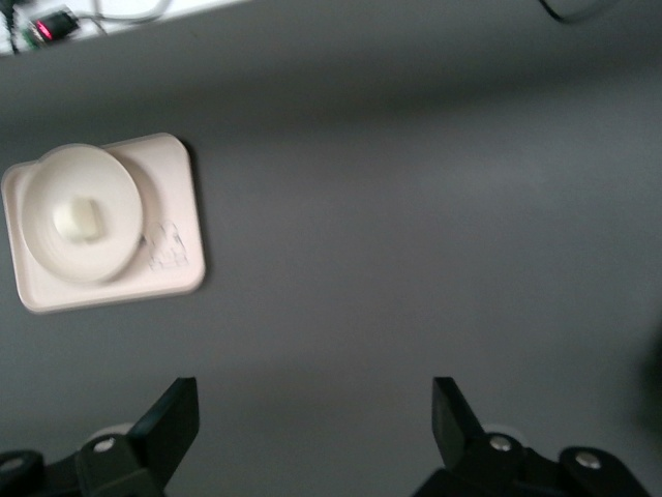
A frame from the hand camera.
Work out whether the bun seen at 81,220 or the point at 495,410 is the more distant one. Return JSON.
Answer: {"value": "bun seen at 81,220"}
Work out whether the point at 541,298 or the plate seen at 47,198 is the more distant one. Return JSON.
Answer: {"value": "plate seen at 47,198"}
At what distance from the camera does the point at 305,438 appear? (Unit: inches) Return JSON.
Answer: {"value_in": 21.9}
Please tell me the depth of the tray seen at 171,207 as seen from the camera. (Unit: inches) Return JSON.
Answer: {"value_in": 22.6}
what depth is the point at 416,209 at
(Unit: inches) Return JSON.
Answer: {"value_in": 20.7}
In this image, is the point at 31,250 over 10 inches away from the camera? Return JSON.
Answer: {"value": true}
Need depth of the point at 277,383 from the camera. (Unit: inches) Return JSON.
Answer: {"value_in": 22.1}
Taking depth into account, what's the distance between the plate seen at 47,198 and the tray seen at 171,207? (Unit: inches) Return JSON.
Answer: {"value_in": 8.0}
